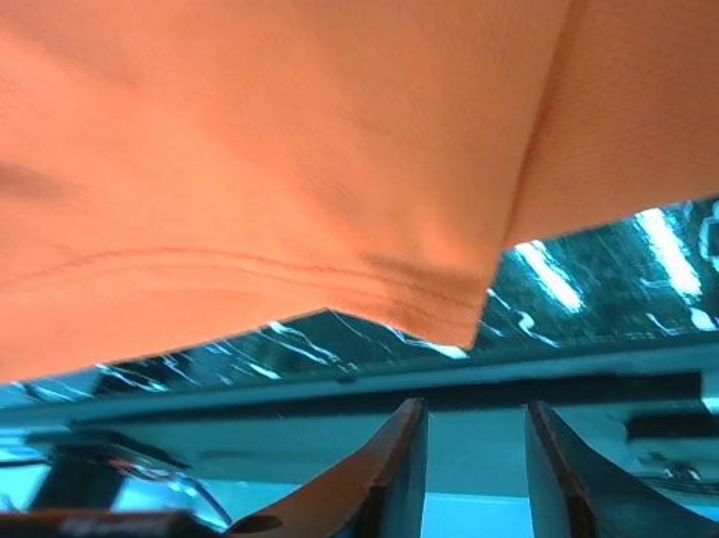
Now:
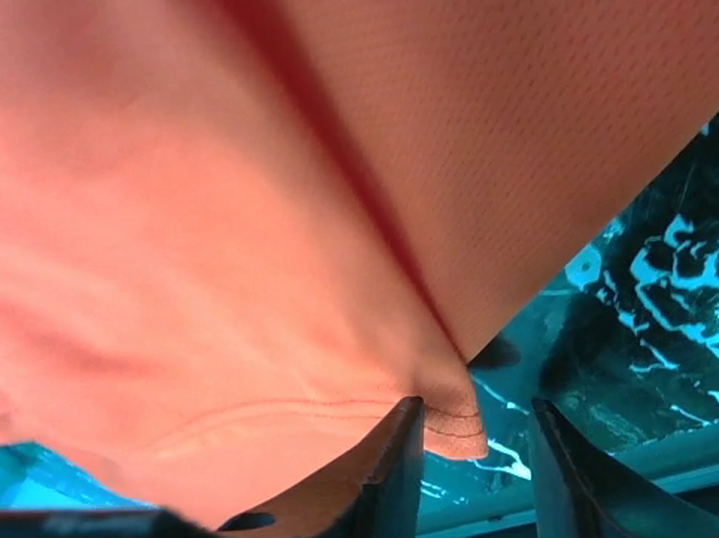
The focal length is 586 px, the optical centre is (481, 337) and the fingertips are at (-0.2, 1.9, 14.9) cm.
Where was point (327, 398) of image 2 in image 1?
[294, 261]
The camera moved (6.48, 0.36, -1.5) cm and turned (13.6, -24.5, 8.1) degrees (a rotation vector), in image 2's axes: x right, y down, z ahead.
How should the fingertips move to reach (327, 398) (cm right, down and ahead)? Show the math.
Match in image 1: (294, 261)
Lens distortion: small
Without the rotation = (294, 261) rotated by (-13.6, 24.5, -8.1) degrees = (553, 411)
Disparity in x = 553 - 327 = 226 px
Pixels from centre = 553 - 481 = 72 px
Depth = (focal length * move right - pixels from centre * move ahead) / disparity = (586 * 6.48 - 72 * (-1.5)) / 226 = (3797.28 - (-108)) / 226 = 3905.28 / 226 = 17.3 cm
Right of the camera = (x - centre x) * depth / focal length = (327 - 481) * 17.3 / 586 = -4.5 cm
Down from the camera = (y - centre y) * depth / focal length = (398 - 337) * 17.3 / 586 = 1.8 cm
Offset = (right, down, depth) - fingertips = (-4.5, 1.8, 17.3) - (-0.2, 1.9, 14.9) = (-4.3, -0.1, 2.4) cm
Between the fingers? no
